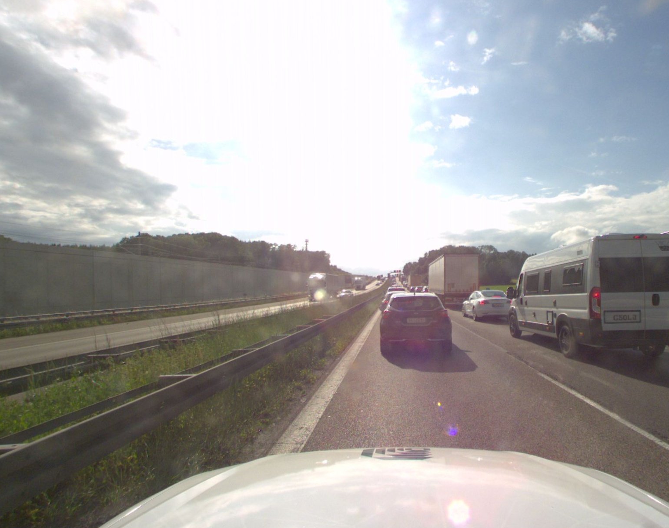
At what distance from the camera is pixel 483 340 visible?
11.8m

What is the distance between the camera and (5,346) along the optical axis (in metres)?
17.8

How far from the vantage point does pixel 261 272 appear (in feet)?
267

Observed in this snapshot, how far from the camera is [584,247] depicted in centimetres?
783

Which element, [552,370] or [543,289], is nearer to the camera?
[552,370]

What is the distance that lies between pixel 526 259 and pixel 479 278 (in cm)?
1872

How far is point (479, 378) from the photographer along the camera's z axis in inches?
267

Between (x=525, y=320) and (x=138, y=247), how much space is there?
266 ft

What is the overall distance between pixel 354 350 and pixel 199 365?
206 inches

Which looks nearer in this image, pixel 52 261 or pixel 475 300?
pixel 475 300

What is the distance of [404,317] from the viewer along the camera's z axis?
952cm

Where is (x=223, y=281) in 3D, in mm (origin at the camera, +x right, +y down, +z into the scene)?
(-15528, 2579, 64026)

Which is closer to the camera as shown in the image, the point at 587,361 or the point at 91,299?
the point at 587,361

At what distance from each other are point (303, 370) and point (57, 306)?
108 feet

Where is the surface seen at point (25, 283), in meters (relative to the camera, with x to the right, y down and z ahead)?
(-20.42, 1.41, 31.43)

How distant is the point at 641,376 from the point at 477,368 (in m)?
2.71

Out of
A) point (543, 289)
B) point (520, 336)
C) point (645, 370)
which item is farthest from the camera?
point (520, 336)

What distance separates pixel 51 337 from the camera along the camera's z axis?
21.4m

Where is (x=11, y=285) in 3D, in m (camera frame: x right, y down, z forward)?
(-20.54, 1.46, 30.35)

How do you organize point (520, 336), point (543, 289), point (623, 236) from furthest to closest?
1. point (520, 336)
2. point (543, 289)
3. point (623, 236)

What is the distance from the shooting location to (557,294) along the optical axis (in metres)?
8.84

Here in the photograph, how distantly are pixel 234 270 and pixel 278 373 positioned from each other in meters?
62.4

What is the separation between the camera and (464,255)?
29.6 metres
